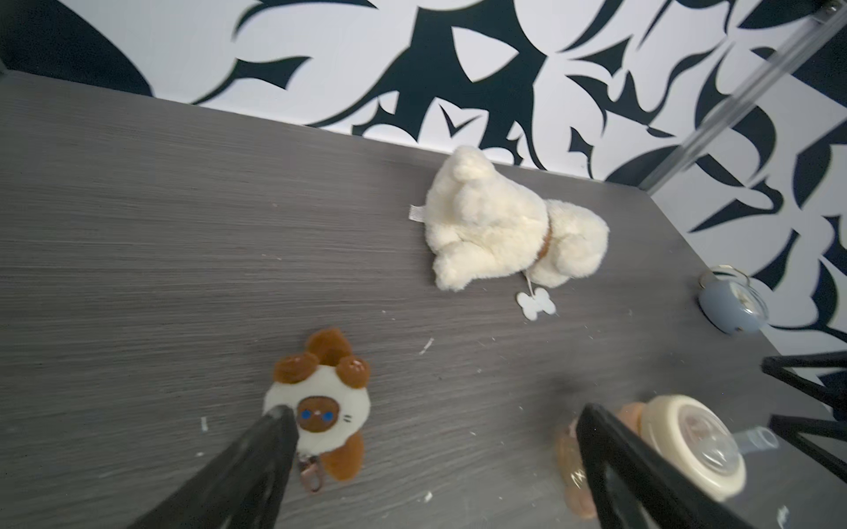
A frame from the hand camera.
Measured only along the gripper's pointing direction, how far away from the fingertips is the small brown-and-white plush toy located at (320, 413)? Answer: 77 millimeters
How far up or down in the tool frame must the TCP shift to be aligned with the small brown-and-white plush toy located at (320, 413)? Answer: down: 101 millimeters
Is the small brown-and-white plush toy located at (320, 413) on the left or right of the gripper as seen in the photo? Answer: left
